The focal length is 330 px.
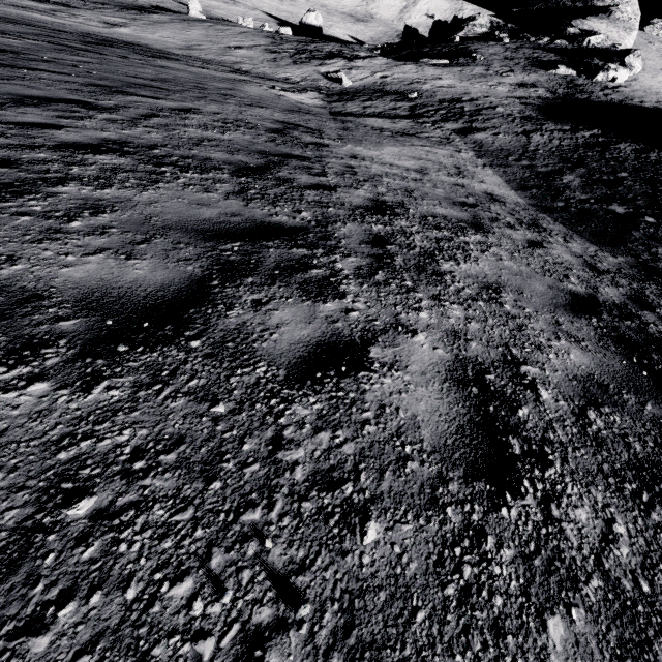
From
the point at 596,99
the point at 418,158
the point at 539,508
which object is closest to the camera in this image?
the point at 539,508

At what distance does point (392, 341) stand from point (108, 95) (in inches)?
344

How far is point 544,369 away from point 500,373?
0.52m

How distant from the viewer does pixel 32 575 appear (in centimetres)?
103

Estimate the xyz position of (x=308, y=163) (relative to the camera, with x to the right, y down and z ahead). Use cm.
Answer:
(-44, -334, 661)

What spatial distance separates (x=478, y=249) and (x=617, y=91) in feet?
125

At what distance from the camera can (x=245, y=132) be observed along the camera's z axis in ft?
24.7

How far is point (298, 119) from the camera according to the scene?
35.6 ft

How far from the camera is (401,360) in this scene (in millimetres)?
2279

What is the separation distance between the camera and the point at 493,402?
217 cm

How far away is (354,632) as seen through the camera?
1.09 m

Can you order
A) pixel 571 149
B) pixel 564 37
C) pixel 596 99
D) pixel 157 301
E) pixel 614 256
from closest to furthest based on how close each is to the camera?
pixel 157 301
pixel 614 256
pixel 571 149
pixel 596 99
pixel 564 37

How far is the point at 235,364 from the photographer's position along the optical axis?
1.92m

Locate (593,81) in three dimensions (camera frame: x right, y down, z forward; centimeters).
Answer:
(2401, -2288, 3031)

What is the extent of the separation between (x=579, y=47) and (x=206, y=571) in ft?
189

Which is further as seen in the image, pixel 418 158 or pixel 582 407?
pixel 418 158

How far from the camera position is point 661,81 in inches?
1297

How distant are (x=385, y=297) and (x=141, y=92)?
30.5ft

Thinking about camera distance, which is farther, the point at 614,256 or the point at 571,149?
the point at 571,149

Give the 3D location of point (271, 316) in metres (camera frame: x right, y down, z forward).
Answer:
(-0.43, -0.11, 2.37)

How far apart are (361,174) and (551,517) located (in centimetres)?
687

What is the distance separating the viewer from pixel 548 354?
114 inches
